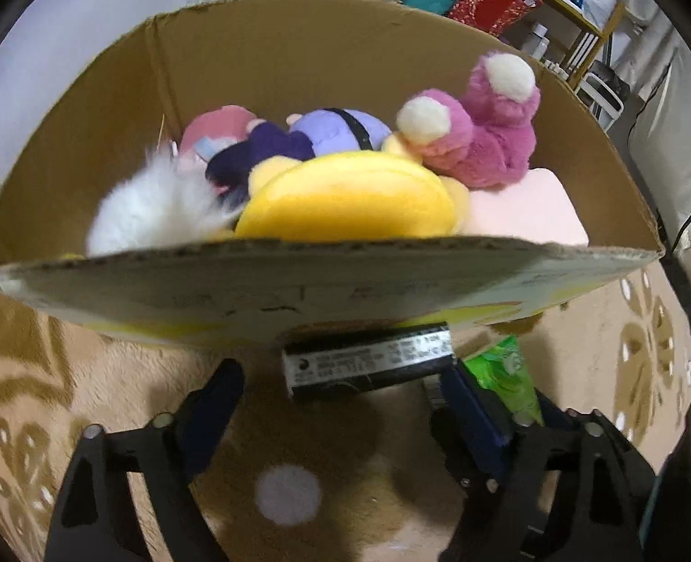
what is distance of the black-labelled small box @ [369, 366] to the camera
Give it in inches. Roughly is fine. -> roughly 4 inches
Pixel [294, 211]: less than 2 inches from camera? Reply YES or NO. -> NO
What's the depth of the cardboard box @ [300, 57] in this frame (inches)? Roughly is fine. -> roughly 5 inches
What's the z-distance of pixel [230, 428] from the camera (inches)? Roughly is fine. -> roughly 4 inches
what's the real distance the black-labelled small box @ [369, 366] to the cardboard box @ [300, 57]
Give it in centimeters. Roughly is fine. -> roughly 16 centimeters
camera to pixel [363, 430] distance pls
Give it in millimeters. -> roughly 122 millimeters
